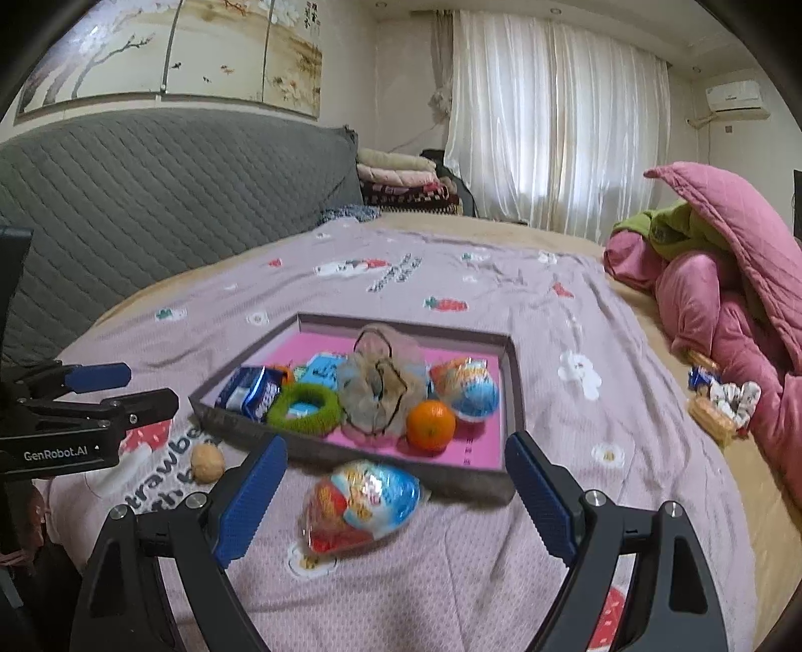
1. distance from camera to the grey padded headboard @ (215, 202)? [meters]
0.787m
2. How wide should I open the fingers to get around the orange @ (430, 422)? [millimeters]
38mm
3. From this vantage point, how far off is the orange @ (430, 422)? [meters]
0.228m
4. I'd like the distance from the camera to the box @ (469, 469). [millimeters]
189mm
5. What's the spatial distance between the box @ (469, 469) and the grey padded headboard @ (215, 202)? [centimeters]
104.0cm
